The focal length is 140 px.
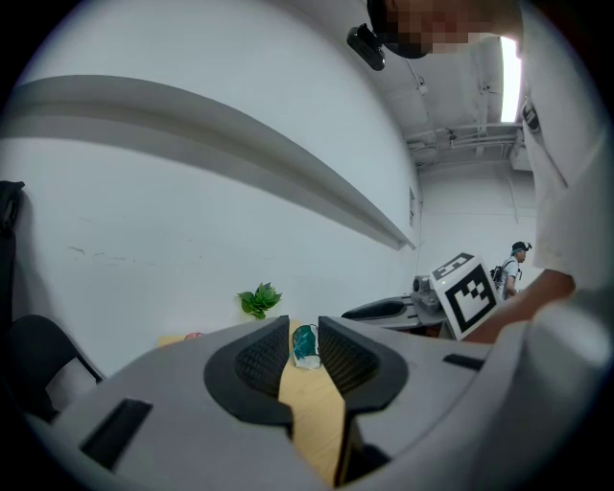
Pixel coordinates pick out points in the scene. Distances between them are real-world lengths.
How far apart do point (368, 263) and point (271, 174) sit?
110.1cm

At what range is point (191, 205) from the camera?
404mm

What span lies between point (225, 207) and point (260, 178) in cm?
19.0

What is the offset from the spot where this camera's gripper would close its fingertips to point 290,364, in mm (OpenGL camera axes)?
(-64, -337, -281)

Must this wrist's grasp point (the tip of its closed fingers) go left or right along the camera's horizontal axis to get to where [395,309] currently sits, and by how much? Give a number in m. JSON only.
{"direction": "right", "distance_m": 0.125}

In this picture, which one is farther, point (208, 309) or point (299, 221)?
point (299, 221)

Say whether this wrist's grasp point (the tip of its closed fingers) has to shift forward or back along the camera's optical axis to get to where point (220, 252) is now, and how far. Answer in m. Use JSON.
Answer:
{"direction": "forward", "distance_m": 0.371}

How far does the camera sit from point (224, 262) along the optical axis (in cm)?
49.2

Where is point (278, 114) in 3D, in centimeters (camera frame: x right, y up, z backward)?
(-10.2, 46.7, -40.7)

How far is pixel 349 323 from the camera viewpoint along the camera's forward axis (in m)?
0.091

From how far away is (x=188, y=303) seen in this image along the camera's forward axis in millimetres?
408

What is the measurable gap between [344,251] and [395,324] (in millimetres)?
873

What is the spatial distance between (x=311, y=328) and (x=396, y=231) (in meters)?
1.467

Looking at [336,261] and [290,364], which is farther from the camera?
[336,261]

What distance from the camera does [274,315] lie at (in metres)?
0.650

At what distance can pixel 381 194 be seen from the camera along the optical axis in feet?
3.288

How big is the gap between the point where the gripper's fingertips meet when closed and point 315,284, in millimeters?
726

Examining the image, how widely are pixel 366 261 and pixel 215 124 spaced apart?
132.8cm

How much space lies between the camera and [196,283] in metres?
0.428

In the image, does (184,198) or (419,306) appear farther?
(184,198)

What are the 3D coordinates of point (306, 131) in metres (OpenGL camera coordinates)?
(-0.004, 0.456, -0.494)

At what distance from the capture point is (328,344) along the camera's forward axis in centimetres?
8.9

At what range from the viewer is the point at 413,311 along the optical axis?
0.480ft

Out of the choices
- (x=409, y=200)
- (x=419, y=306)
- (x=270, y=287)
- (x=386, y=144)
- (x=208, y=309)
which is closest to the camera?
(x=419, y=306)

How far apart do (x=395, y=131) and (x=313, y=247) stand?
200.7cm

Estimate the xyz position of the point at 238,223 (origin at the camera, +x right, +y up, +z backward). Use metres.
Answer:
(-0.263, 0.081, -0.519)

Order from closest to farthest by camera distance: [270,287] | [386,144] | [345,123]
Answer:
[270,287], [345,123], [386,144]
